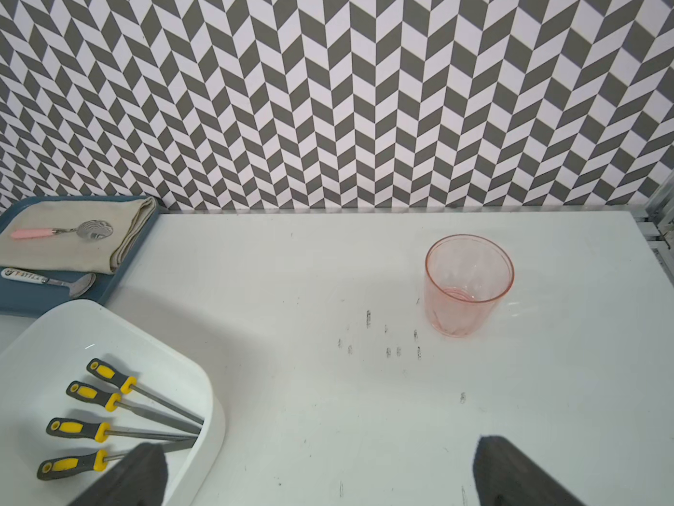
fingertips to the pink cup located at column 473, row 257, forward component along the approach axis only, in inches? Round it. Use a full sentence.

The pink cup located at column 473, row 257 lies ahead of the gripper tips, along the gripper axis, by 9in.

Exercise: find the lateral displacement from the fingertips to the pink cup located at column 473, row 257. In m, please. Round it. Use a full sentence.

Seen from the wrist camera, the pink cup located at column 473, row 257 is offset from the fingertips by 0.17m right.

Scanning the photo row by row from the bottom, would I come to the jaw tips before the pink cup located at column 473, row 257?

Yes.

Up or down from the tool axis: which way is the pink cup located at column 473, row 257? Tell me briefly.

Go down.

